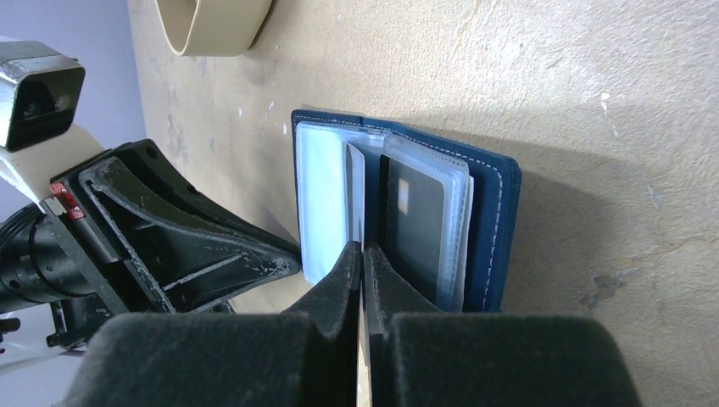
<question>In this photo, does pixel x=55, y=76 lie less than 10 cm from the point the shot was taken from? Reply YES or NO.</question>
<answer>NO</answer>
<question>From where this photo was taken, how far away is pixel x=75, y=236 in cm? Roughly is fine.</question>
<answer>Approximately 19 cm</answer>
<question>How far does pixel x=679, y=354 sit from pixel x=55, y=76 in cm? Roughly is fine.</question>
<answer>Approximately 26 cm</answer>
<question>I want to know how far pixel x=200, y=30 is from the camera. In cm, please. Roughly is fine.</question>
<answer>Approximately 20 cm</answer>
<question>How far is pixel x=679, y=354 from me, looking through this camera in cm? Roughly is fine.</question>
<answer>Approximately 9 cm</answer>
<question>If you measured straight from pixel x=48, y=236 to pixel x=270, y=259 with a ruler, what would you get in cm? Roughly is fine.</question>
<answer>Approximately 13 cm</answer>
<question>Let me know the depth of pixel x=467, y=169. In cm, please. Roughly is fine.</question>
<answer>Approximately 11 cm</answer>
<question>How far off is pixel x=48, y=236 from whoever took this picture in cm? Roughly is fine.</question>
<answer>Approximately 21 cm</answer>
